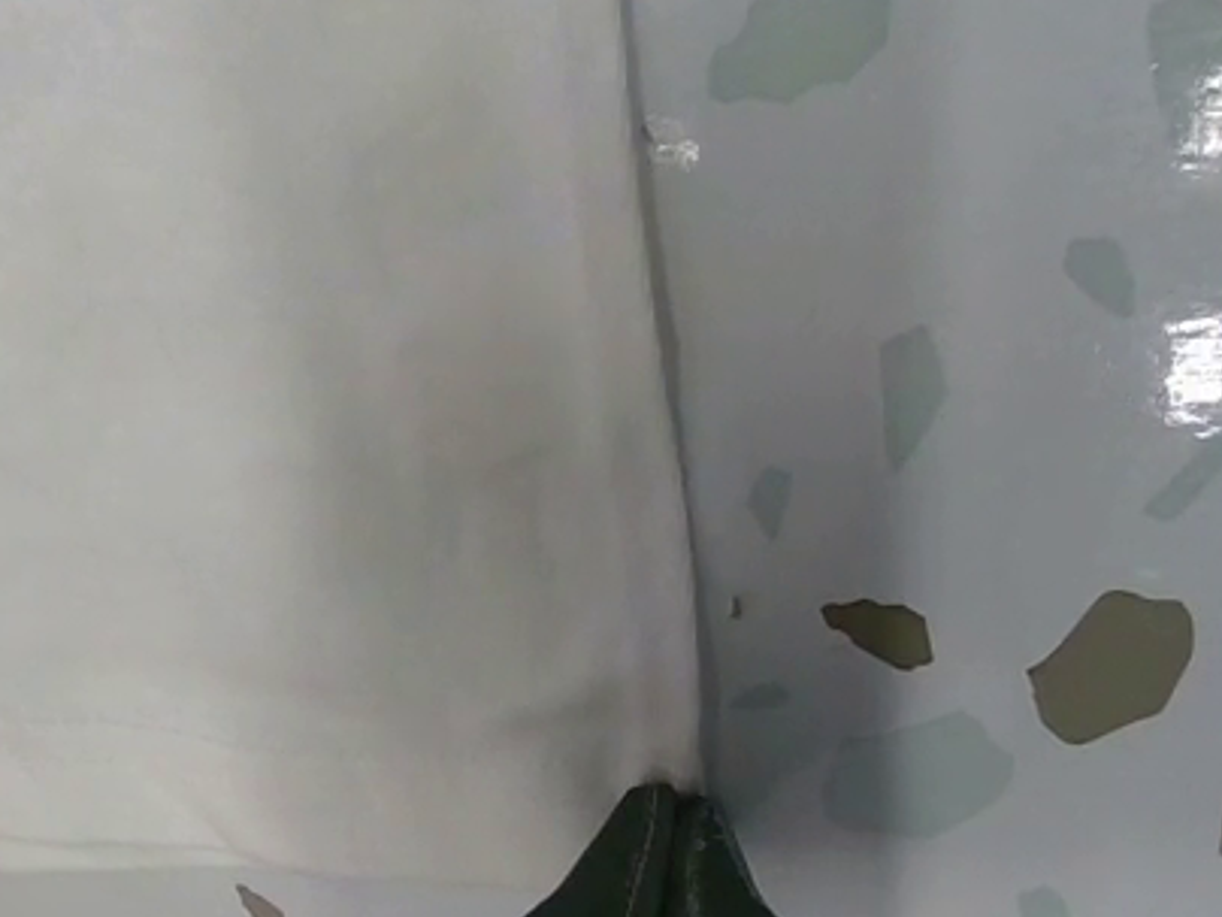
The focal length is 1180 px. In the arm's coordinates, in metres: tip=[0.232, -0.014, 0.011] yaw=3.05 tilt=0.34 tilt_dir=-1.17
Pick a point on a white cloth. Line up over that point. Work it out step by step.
White cloth: at (222, 500)
Spot straight below the gripper: (681, 799)
Offset right in the picture ≈ -0.053 m
Offset up in the picture ≈ 0.038 m
Picture right, in the arm's axes = (cos(yaw), sin(yaw)) = (cos(3.05), sin(3.05)) = (-0.996, 0.091)
Picture up, in the arm's axes = (-sin(yaw), cos(yaw)) = (-0.091, -0.996)
Move = offset right * picture right + offset up * picture up = -0.053 * (-0.996, 0.091) + 0.038 * (-0.091, -0.996) = (0.049, -0.043) m
New position = tip + move = (0.232, -0.014) + (0.049, -0.043) = (0.281, -0.057) m
Length of the move = sqrt(0.049^2 + (-0.043)^2) = 0.065 m
Already lined up (within 0.02 m)? 0.065 >= 0.02, so no
